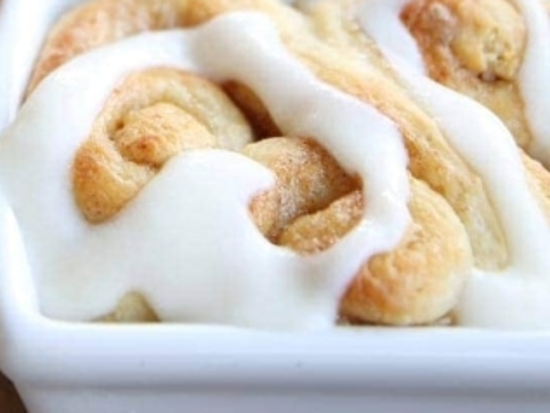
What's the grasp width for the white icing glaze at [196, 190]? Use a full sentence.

The span of the white icing glaze at [196, 190] from edge to edge is 7.2 cm.

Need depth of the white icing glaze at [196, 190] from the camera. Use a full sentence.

From the lens, the white icing glaze at [196, 190] is about 47.5 cm away.

